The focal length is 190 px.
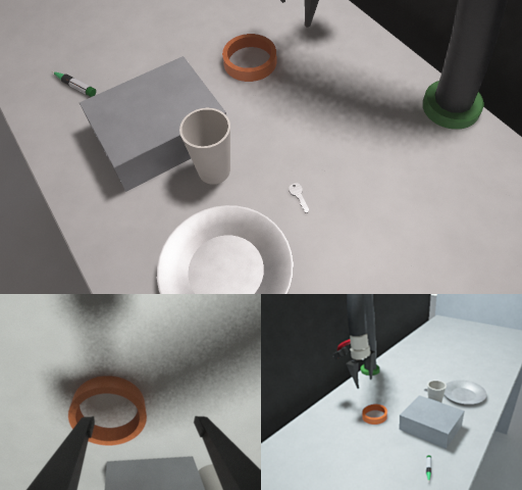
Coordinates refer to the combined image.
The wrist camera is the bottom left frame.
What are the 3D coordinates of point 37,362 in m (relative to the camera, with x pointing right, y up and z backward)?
(-0.103, 0.033, -0.207)

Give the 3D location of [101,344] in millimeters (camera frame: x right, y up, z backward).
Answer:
(-31, 51, -198)

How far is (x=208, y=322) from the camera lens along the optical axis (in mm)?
188

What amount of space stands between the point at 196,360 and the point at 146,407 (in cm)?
8.8

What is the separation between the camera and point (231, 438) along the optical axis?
0.953 feet

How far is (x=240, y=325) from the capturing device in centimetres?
19.1

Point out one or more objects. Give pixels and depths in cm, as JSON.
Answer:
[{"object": "cup", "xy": [212, 487], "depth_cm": 29.6}]

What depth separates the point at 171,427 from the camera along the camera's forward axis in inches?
10.72

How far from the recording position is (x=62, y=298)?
0.172m

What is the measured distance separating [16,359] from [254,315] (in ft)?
0.836

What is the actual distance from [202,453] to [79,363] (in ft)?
0.793

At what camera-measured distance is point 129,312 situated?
18.0cm

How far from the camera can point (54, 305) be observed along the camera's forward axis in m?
0.175

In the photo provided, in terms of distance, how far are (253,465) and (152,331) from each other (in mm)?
146

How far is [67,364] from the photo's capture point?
0.689 feet
